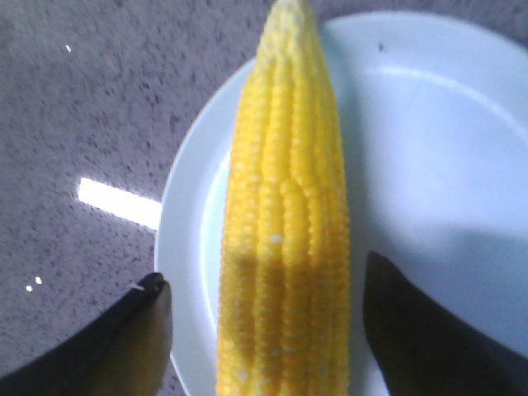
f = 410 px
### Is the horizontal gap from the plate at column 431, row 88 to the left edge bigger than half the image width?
Yes.

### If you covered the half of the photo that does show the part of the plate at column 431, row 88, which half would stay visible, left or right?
Left.

